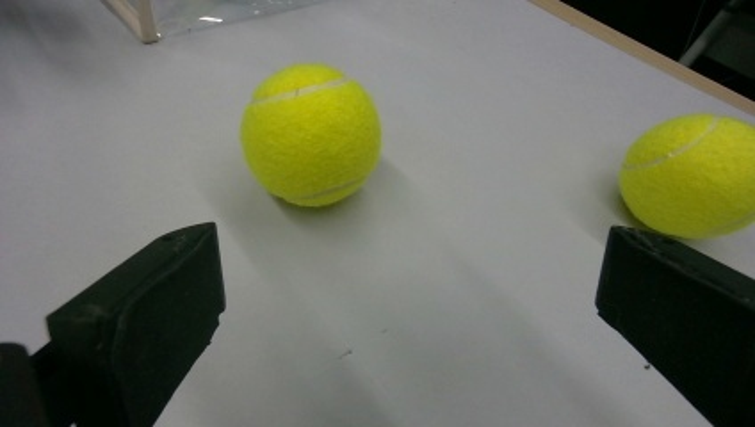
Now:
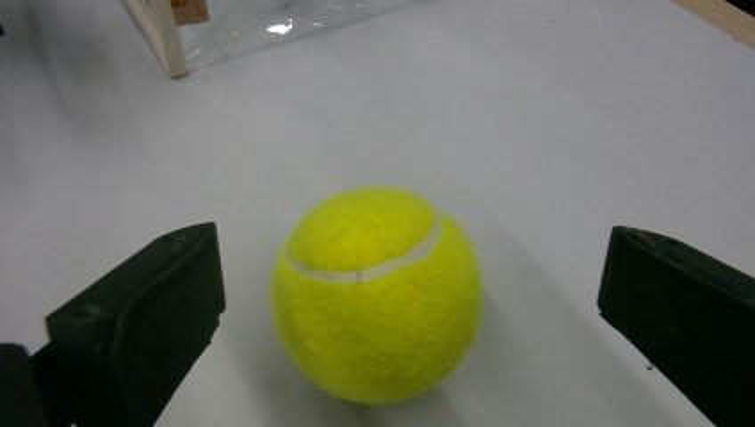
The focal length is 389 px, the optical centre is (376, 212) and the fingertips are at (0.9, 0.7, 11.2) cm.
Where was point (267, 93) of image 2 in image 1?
[224, 53]
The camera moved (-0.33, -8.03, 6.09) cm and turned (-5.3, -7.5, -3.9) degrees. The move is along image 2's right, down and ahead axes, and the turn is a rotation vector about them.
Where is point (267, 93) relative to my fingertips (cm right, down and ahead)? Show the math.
Match in image 1: (224, 53)
Lens distortion: small
With the camera's turn undone = (224, 53) rotated by (5.3, 7.5, 3.9) degrees = (287, 8)
Disparity in y = 8 − 93 = -85 px
Pixels from centre = 8 − 212 = -204 px
Depth = (focal length × move down − pixels from centre × move ahead) ÷ disparity = (389 × (-8.03) − (-204) × 6.09) ÷ (-85) = (-3123.67 − (-1242.36)) ÷ (-85) = -1881.31 ÷ (-85) = 22.1 cm
Right of the camera = (x − centre x) × depth ÷ focal length = (267 − 376) × 22.1 ÷ 389 = -6.2 cm
Down from the camera = (y − centre y) × depth ÷ focal length = (93 − 212) × 22.1 ÷ 389 = -6.8 cm
Offset = (right, down, depth) − fingertips = (-6.2, -6.8, 22.1) − (0.9, 0.7, 11.2) = (-7.1, -7.5, 10.9) cm
Between the fingers? no
